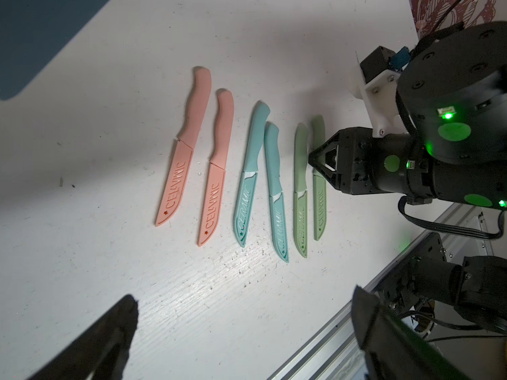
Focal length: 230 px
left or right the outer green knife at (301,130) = Right
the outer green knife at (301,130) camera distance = 12.9 in
